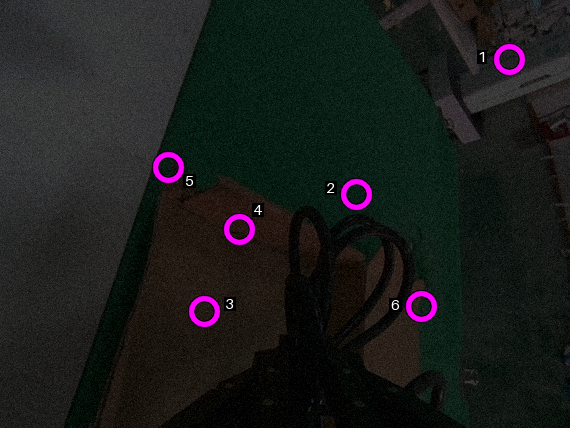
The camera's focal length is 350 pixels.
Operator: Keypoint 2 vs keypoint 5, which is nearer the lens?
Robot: Keypoint 5
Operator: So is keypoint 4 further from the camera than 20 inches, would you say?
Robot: No
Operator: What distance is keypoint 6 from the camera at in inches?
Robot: 20.3 inches
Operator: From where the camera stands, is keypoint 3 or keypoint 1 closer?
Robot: Keypoint 3
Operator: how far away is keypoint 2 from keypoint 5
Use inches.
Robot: 10.1 inches
